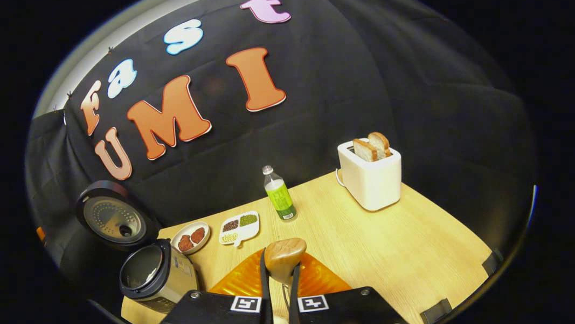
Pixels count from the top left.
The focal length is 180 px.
1. How far does the camera sit from the point at (x=343, y=186) in centimeters?
63.6 cm
2. How far does the point at (x=337, y=62) lie from the point of view of this shot in centimeters?
62.4 cm
3. I want the one farther from the camera, the point at (x=169, y=67) or the point at (x=309, y=244).
the point at (x=169, y=67)
4. Depth check: is the point at (x=240, y=226) in front of the point at (x=163, y=184) from the camera's point of view?
yes
5. Could you estimate how far the point at (x=362, y=182) is from the camera in centimeters?
42.0 cm
6. If I drew a straight line from the point at (x=240, y=226) to the point at (x=163, y=184), how long would it be in centimeters?
49.3 cm
7. What's the as-the-crow-flies distance from the point at (x=337, y=62) to the point at (x=343, y=186) in centimeters?
60.6 cm
